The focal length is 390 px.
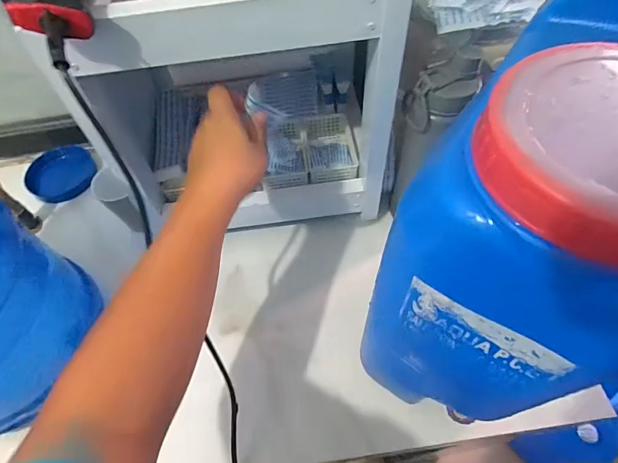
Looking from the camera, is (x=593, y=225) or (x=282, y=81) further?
(x=282, y=81)

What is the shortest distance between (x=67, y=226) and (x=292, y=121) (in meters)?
0.436

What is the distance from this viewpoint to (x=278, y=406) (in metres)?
0.511

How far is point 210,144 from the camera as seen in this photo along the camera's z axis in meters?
0.379

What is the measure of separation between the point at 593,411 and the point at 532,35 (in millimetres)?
449

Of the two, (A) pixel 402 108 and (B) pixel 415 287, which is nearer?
(B) pixel 415 287

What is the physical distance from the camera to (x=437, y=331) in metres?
0.286

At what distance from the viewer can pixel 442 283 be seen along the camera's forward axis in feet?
0.797

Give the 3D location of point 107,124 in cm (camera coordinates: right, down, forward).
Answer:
(-24.7, -13.0, 47.6)

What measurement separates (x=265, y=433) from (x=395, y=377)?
0.635ft

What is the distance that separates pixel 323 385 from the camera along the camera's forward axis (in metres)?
0.522

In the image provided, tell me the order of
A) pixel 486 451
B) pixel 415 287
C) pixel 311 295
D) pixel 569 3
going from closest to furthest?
pixel 415 287 → pixel 569 3 → pixel 311 295 → pixel 486 451

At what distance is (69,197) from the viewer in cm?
72.0

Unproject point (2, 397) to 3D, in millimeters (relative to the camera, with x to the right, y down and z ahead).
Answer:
(-373, 202, 454)

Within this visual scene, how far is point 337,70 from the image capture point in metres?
0.630

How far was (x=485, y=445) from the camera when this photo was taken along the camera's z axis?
123.4cm

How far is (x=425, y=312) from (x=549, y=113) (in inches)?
5.83

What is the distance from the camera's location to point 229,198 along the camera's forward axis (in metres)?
0.367

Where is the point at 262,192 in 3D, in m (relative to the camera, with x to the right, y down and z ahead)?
(-0.072, -0.058, 0.595)

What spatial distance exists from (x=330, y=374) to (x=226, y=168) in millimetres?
320

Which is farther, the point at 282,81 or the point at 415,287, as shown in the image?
the point at 282,81

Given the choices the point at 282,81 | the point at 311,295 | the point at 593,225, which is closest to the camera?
the point at 593,225

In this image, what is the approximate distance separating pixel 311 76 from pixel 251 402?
0.525 m
